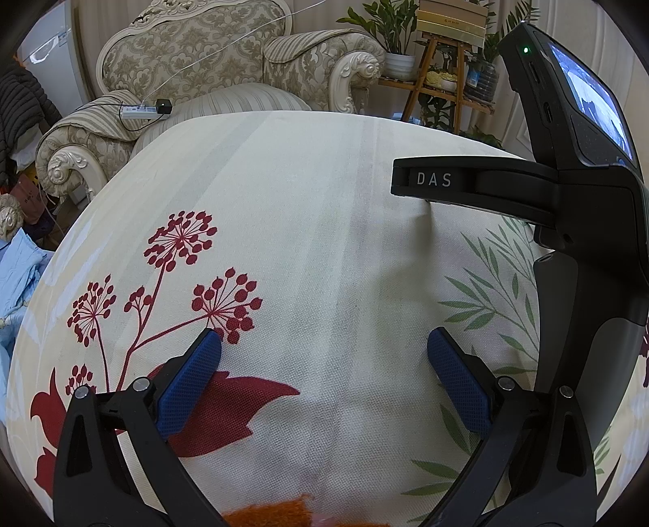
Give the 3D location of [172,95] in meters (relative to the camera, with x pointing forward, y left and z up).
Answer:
(0.851, 0.750, 0.819)

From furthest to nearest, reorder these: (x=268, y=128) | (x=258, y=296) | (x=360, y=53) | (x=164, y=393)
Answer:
(x=360, y=53)
(x=268, y=128)
(x=258, y=296)
(x=164, y=393)

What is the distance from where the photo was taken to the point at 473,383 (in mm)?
68

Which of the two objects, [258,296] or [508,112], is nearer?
[258,296]

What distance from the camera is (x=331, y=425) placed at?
87 millimetres

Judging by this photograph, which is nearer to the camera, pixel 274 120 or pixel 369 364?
pixel 369 364

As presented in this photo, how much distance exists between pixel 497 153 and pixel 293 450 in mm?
336

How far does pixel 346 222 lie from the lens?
0.15 meters

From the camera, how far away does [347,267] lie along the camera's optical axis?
134mm

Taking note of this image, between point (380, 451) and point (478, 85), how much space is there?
131.4 cm

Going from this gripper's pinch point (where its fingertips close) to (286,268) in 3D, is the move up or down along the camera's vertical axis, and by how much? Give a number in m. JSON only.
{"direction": "up", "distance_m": 0.031}

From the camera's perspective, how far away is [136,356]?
9.8 cm

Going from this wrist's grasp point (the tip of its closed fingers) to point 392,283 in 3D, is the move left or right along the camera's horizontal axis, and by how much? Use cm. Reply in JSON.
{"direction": "right", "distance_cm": 3.5}

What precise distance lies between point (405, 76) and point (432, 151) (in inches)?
39.65

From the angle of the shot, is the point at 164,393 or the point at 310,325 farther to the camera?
the point at 310,325

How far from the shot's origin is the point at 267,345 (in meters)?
0.11

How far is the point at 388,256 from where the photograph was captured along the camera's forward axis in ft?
0.45

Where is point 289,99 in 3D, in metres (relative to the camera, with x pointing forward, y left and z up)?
(0.678, 0.118, 0.522)

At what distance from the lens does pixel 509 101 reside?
1218mm

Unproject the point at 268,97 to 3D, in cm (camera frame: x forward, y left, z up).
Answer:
(65.2, 18.1, 51.9)

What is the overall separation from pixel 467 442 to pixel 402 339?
62 millimetres

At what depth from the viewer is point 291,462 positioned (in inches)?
3.02

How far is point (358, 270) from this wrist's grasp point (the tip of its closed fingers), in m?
0.04

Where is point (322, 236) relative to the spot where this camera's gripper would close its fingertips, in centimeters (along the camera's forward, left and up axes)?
(1.6, 0.2, 5.0)

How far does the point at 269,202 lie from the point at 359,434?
148 millimetres

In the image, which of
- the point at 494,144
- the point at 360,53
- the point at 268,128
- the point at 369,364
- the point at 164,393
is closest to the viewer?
the point at 164,393

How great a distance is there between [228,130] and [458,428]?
12.85 inches
